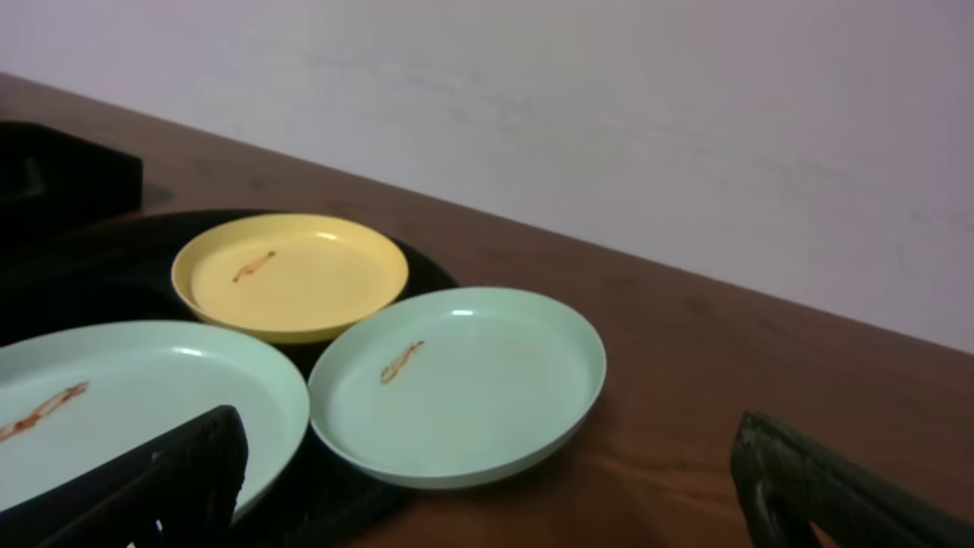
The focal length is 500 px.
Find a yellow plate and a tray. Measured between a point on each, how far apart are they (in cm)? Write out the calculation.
Yellow plate: at (282, 276), depth ≈ 42.5 cm
Tray: at (89, 279), depth ≈ 38.2 cm
Difference across the image ≈ 13.4 cm
Depth difference = 42.5 - 38.2 = 4.3 cm
Total distance = √(difference across the image² + depth difference²) = √(13.4² + 4.3²) = 14.1 cm
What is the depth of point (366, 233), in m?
0.479
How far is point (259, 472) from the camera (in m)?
0.248
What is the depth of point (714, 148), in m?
0.539
